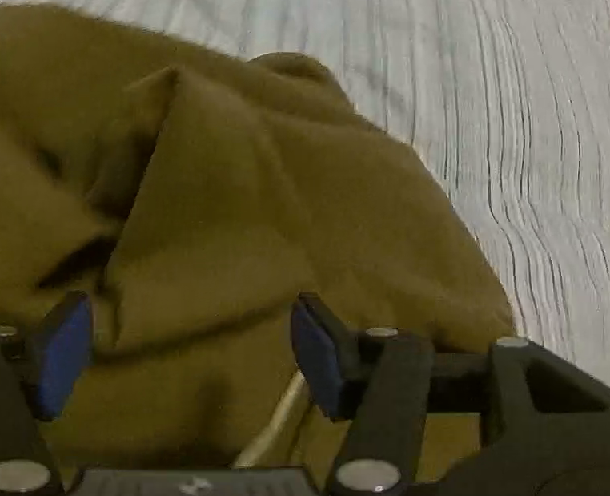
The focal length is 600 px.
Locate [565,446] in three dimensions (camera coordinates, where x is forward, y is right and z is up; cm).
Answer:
(6.9, 3.4, -2.6)

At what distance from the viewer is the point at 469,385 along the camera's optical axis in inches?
3.81

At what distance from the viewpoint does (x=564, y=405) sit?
86 millimetres

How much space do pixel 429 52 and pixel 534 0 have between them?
0.194 metres

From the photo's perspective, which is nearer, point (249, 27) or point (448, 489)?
point (448, 489)

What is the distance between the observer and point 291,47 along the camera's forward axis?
0.385 m

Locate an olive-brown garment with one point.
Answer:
(206, 194)

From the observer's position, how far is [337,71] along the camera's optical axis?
0.390m

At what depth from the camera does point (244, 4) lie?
39.0 cm

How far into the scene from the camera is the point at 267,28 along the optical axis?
38.7 cm

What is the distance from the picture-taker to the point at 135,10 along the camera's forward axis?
35.5cm

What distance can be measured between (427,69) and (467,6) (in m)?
0.110

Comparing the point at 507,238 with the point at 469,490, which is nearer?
the point at 469,490

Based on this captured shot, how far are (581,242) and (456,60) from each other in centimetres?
16.7

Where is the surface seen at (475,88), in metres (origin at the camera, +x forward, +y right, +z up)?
(0.434, 0.132, 0.115)

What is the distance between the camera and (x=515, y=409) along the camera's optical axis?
3.11 inches

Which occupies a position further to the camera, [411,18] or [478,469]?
[411,18]

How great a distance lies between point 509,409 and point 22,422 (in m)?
0.066
